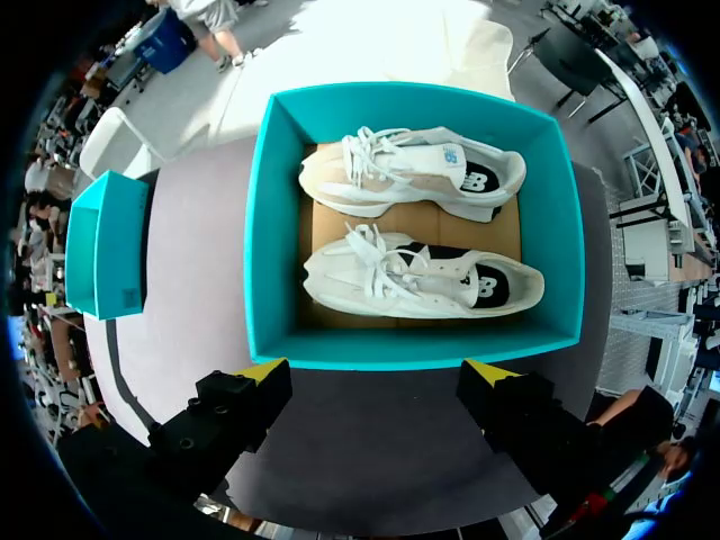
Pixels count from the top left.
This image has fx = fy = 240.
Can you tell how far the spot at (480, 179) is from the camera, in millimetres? around 288 millimetres
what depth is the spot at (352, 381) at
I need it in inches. around 13.4 inches
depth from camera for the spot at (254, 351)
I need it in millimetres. around 198 millimetres
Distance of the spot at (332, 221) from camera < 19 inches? yes
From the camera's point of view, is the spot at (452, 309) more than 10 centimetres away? yes
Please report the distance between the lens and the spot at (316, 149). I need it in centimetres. around 32.6 centimetres
